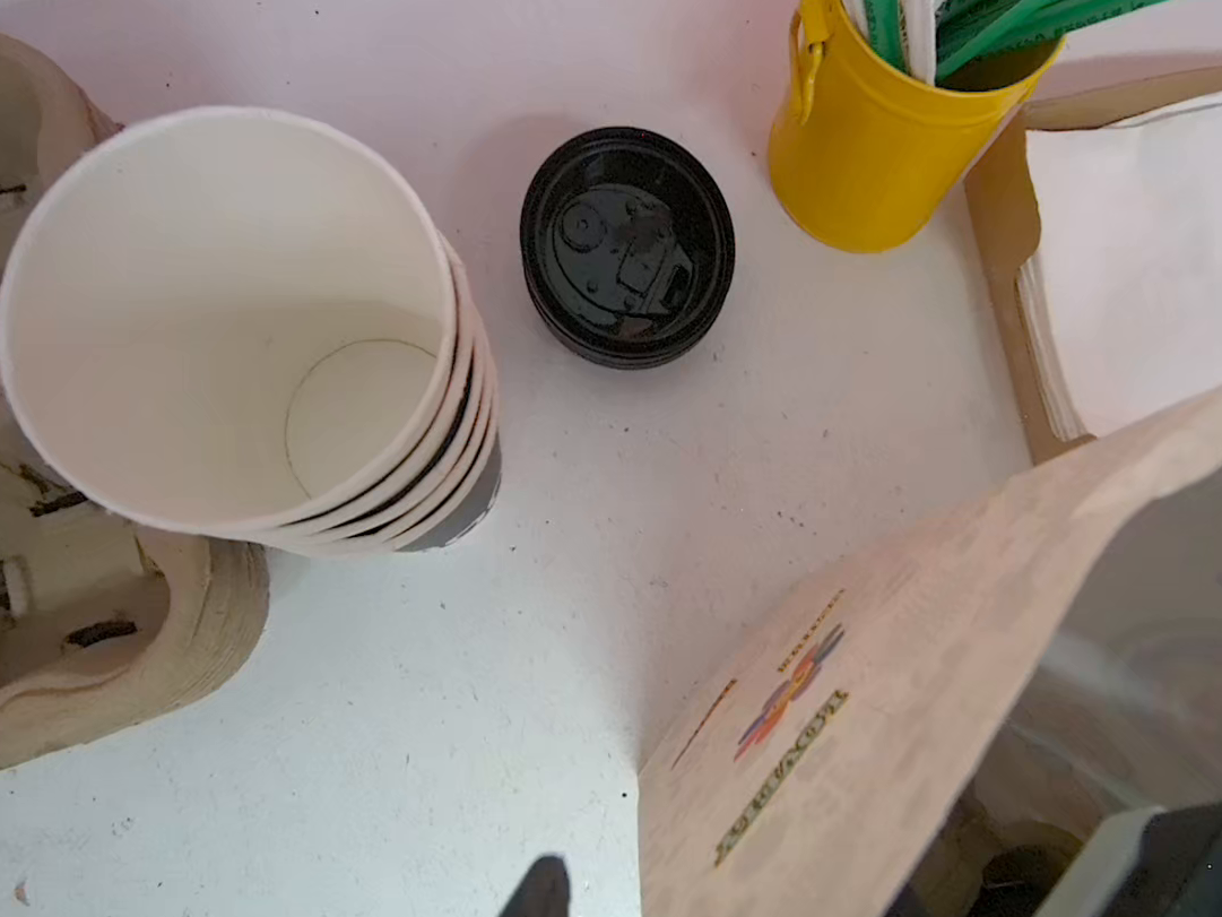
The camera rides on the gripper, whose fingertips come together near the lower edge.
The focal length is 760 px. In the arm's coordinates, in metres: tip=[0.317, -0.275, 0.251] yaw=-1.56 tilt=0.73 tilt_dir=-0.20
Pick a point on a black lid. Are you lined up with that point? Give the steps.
Black lid: at (629, 243)
Spot straight below the gripper: (608, 746)
Error right in the picture: about 0.002 m
Error up in the picture: about 0.201 m
Picture right, in the arm's axes = (cos(yaw), sin(yaw)) = (cos(-1.56), sin(-1.56)) = (0.011, -1.000)
Picture up, in the arm's axes = (-sin(yaw), cos(yaw)) = (1.000, 0.011)
Move = error right * picture right + error up * picture up = 0.002 * (0.011, -1.000) + 0.201 * (1.000, 0.011) = (0.201, 0.000) m
New position = tip + move = (0.317, -0.275) + (0.201, 0.000) = (0.518, -0.275) m
Distance to move = sqrt(0.201^2 + 0.000^2) = 0.201 m
Lined up (within 0.02 m)? 0.201 >= 0.02, so no
